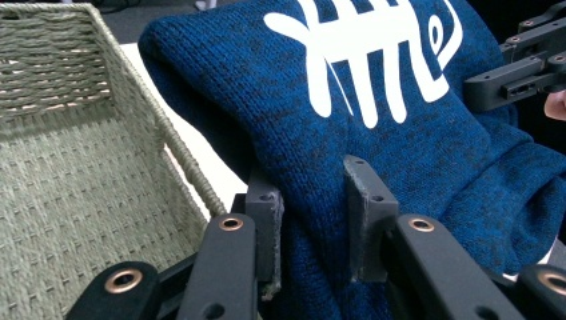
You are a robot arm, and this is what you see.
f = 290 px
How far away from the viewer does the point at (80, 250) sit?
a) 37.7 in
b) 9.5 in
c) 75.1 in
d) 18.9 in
b)

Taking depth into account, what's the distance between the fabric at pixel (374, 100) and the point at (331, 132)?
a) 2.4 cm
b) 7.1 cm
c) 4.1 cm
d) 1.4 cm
c)

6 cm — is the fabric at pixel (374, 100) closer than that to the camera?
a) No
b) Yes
a)

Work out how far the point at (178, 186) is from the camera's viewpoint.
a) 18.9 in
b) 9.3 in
b)

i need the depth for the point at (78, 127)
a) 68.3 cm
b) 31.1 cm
b)

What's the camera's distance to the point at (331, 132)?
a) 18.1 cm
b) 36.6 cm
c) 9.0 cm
c)

